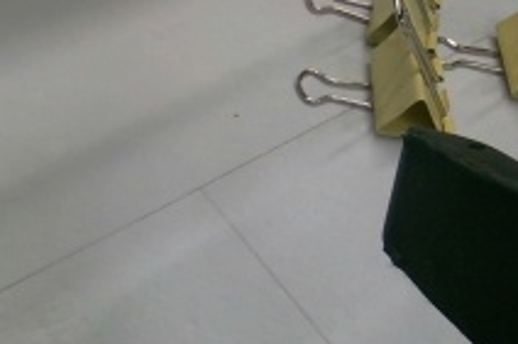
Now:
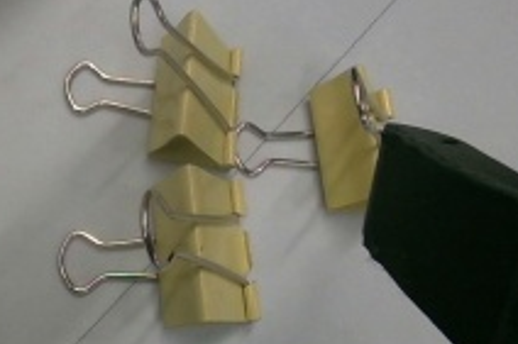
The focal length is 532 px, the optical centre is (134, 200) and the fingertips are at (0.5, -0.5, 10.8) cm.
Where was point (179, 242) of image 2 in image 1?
[396, 85]
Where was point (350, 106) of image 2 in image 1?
out of view
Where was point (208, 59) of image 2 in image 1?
out of view
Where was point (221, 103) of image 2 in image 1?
[426, 13]
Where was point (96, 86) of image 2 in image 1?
[328, 1]
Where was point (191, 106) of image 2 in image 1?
out of view
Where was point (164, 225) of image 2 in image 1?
[381, 72]
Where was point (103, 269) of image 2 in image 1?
[330, 94]
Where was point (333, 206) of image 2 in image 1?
[517, 89]
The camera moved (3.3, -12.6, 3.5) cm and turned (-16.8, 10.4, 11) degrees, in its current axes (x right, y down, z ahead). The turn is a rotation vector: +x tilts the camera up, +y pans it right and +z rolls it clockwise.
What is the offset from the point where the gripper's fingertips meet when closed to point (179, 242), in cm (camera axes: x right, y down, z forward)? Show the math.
In image 1: (396, 85)
Lens distortion: small
Corrected for the turn = (396, 85) rotated by (16.8, -10.4, -11) degrees = (266, -123)
Shift in y = -123 − 242 = -365 px
Pixels from centre = -123 − 200 = -323 px
Depth = (focal length × move down − pixels from centre × move ahead) ÷ shift = (532 × (-12.6) − (-323) × 3.5) ÷ (-365) = (-6703.2 − (-1130.5)) ÷ (-365) = -5572.7 ÷ (-365) = 15.3 cm
Right of the camera = (x − centre x) × depth ÷ focal length = (179 − 134) × 15.3 ÷ 532 = 1.3 cm
Down from the camera = (y − centre y) × depth ÷ focal length = (242 − 200) × 15.3 ÷ 532 = 1.2 cm
Offset = (right, down, depth) − fingertips = (1.3, 1.2, 15.3) − (0.5, -0.5, 10.8) = (0.8, 1.7, 4.5) cm
Is that point where the fingertips would close? no
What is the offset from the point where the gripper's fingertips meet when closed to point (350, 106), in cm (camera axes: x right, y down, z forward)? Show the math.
In image 1: out of view, so can't triangulate
Estimated depth ≈ 16.1 cm
Right of the camera = (x − centre x) × depth ÷ focal length = (350 − 134) × 16.1 ÷ 532 = 6.5 cm
Down from the camera = (y − centre y) × depth ÷ focal length = (106 − 200) × 16.1 ÷ 532 = -2.8 cm
Offset = (right, down, depth) − fingertips = (6.5, -2.8, 16.1) − (0.5, -0.5, 10.8) = (6.0, -2.3, 5.3) cm
Is that point where the fingertips would close? no
